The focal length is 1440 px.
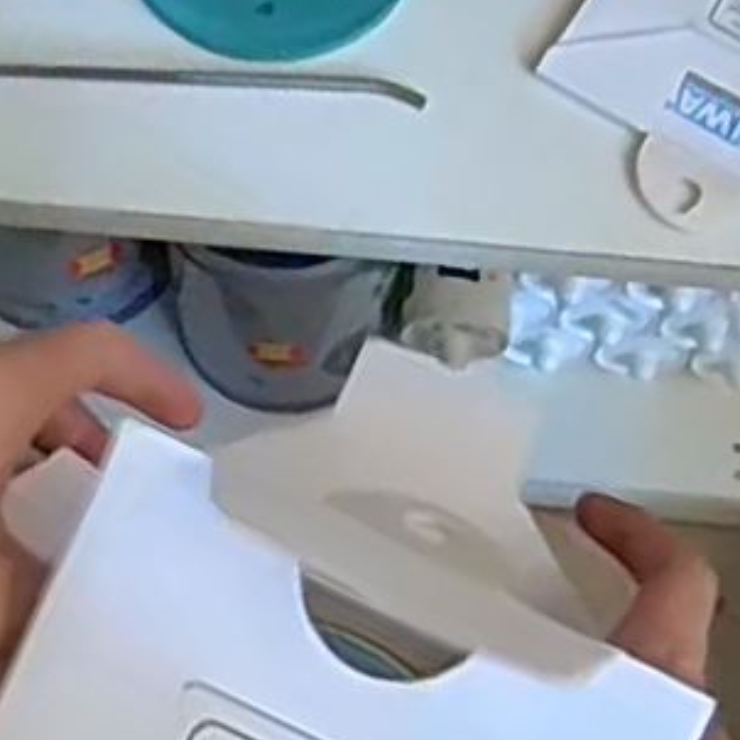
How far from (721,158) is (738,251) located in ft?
0.104

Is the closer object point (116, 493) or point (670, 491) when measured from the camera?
point (116, 493)

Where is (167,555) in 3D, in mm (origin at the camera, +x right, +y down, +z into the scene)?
(-41, 37, 298)

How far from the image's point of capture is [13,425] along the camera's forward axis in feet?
1.089

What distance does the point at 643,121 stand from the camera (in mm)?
474

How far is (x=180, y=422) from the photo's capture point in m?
0.397

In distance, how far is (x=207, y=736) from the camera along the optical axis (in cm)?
29.7

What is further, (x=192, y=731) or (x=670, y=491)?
(x=670, y=491)

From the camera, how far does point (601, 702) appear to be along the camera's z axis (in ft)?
0.927

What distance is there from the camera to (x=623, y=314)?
0.702m

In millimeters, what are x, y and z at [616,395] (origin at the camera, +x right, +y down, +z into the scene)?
(131, 13, 766)

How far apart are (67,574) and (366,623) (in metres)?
0.062

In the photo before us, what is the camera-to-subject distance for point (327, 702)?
294 mm

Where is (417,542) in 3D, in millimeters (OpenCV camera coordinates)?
(10, 35, 301)

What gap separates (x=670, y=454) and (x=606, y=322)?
95 mm

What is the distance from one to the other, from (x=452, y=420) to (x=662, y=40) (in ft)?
0.535

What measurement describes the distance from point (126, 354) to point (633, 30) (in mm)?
221

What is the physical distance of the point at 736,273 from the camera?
0.476m

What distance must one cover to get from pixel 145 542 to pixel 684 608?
0.488ft

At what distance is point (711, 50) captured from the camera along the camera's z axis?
1.585 ft
